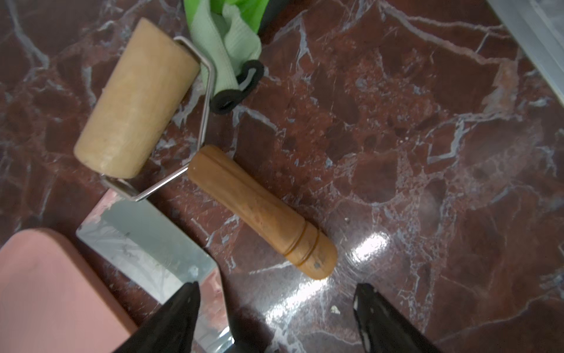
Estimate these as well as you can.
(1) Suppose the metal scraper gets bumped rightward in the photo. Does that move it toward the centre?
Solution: yes
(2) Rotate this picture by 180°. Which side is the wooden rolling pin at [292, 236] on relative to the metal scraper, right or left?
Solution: left
